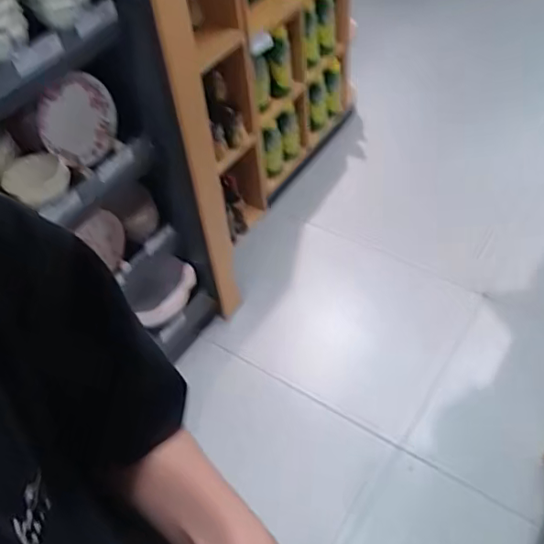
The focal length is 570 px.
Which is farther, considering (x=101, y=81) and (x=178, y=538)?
(x=101, y=81)

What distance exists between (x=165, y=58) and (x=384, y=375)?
1413mm

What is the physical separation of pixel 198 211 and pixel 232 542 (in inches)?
51.86

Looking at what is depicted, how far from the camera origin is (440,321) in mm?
2089

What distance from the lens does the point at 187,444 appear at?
402 millimetres

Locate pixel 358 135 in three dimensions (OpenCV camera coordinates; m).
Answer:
(0.360, -0.569, 2.354)

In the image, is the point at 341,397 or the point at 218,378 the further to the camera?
the point at 341,397

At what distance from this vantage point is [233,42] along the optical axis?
163.6 cm

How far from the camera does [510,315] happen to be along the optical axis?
191.7cm

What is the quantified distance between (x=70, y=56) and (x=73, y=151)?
0.707 feet

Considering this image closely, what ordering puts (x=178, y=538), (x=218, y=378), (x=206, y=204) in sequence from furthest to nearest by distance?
(x=218, y=378) → (x=206, y=204) → (x=178, y=538)

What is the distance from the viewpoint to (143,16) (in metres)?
1.208

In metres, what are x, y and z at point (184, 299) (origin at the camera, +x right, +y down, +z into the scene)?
(-0.264, 0.081, 1.708)

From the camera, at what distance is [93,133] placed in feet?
4.451

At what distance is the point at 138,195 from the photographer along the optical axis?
61.62 inches

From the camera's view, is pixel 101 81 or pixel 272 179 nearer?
pixel 101 81

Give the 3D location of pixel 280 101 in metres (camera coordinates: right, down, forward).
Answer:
(0.033, -0.643, 2.131)

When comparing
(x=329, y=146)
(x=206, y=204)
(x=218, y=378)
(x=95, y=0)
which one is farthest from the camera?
(x=329, y=146)

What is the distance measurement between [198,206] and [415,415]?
1122 millimetres

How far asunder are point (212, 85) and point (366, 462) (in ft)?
4.026

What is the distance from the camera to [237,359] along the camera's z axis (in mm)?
1830

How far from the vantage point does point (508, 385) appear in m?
1.896

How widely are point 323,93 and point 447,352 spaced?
3.674 ft
